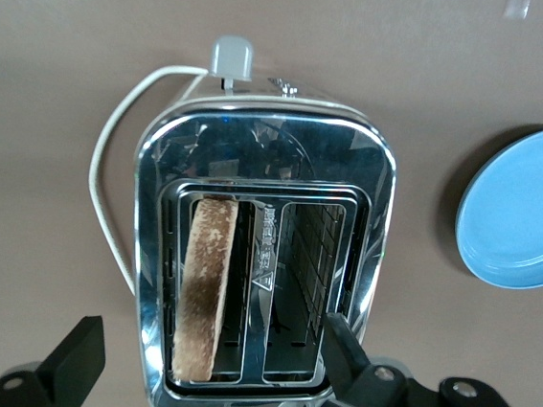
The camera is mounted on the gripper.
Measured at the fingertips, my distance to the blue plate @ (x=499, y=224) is forty-one centimetres.
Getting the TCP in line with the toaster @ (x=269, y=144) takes three centimetres right and eight centimetres up.
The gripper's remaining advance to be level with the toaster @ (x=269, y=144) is four centimetres.
